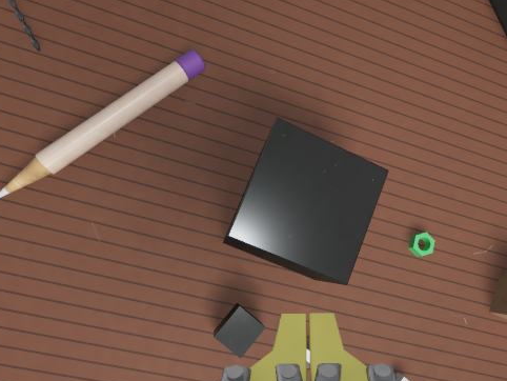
how do i move the hand so it points straight at the drill bit at x=19, y=14, left/right and up/down
Use cm. Reply in plain English.
Depth aside, aligning with the drill bit at x=19, y=14 needs a move of 14.4 cm left and 9.0 cm up.
how far ahead of the gripper tips is the nut at x=427, y=242 along its axis
Use cm. Reply in plain English.
The remaining forward travel before the fingers are even with the nut at x=427, y=242 is 10.2 cm.
Across and up/down, how far is the marker at x=107, y=121 from where the TCP is pointing (cm)? Reply in plain English.
Depth aside, aligning with the marker at x=107, y=121 needs a move of 9.9 cm left and 4.4 cm up.
Is the gripper lined up with the block at x=238, y=331 to within 2.4 cm? Return a boolean.
False
how far is the cube at x=307, y=205 off the gripper line vertically in the hand cam
Use cm. Reply in plain English.
The up/down offset of the cube at x=307, y=205 from the tool axis, in the gripper's own frame, is 2.1 cm up.
For the nut at x=427, y=242, what's the left/right correction for the gripper (cm)? Reply in plain English.
The left/right gap between the gripper fingers and the nut at x=427, y=242 measures 7.4 cm right.
What forward advance puts the fingertips level with the cube at x=307, y=205 (cm)? Reply in plain English.
For the fingertips to be even with the cube at x=307, y=205, the arm must advance 5.2 cm.
